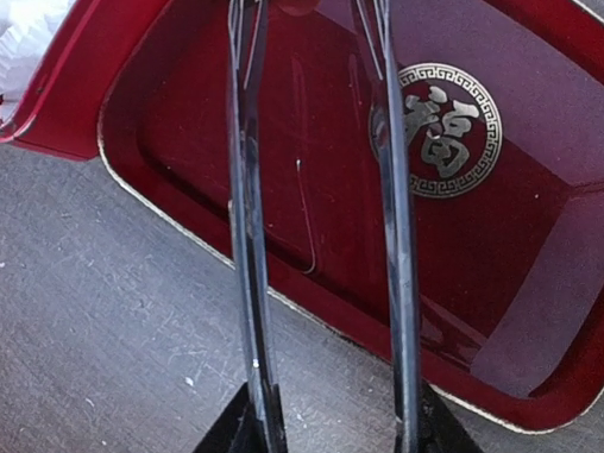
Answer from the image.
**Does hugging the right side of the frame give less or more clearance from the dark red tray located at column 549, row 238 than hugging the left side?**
less

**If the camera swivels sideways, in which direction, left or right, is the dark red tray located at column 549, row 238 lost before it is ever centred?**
left

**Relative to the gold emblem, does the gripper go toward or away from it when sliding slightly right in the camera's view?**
toward

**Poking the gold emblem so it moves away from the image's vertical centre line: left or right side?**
left

